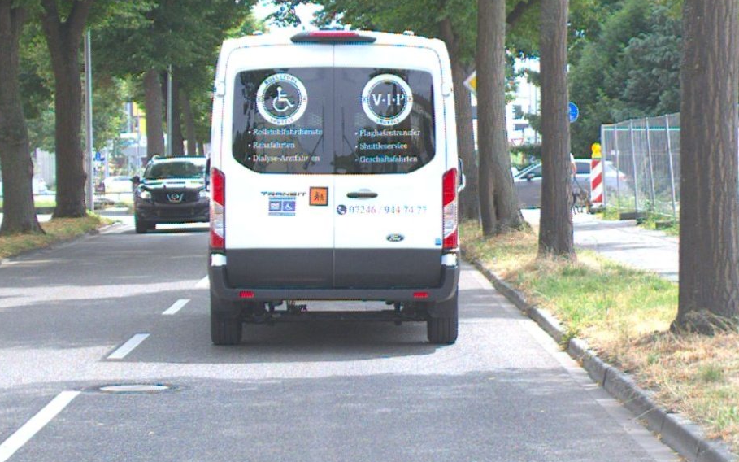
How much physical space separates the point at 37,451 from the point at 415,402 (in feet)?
11.4

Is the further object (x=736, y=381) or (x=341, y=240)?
(x=341, y=240)

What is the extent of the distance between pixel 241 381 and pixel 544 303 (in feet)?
31.7

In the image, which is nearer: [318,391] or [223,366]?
[318,391]

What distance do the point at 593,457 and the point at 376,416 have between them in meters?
2.62

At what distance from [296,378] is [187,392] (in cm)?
140

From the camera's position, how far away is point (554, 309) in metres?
26.4

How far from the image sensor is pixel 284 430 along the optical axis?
1579cm

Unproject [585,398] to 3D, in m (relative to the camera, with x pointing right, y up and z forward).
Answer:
(1.38, -1.06, 17.71)

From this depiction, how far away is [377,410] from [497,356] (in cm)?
462

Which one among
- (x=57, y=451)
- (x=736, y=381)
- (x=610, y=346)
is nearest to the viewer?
(x=57, y=451)

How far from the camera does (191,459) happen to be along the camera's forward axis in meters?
14.4

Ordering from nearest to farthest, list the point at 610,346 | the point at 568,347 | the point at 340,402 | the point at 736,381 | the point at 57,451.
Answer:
the point at 57,451 → the point at 736,381 → the point at 340,402 → the point at 610,346 → the point at 568,347

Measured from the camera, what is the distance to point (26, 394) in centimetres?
1834

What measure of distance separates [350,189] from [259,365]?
1553 millimetres

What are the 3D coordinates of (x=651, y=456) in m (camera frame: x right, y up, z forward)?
(1.45, -1.15, 14.29)

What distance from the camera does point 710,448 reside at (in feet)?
46.4

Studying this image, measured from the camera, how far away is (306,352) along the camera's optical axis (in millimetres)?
22164

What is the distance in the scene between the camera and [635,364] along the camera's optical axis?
61.2 ft

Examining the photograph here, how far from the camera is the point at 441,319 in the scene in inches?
874

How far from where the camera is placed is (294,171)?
21.3 meters

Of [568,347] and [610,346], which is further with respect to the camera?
[568,347]

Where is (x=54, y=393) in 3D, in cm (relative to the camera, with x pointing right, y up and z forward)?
(-206, -106, 1822)
